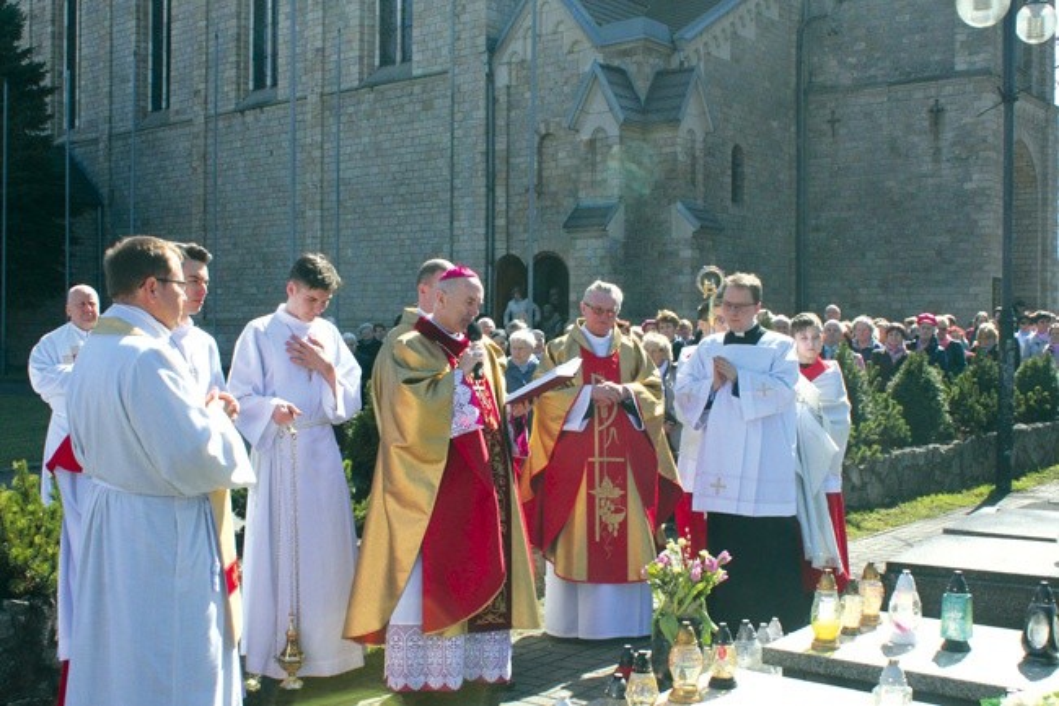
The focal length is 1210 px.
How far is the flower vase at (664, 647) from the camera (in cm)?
551.2
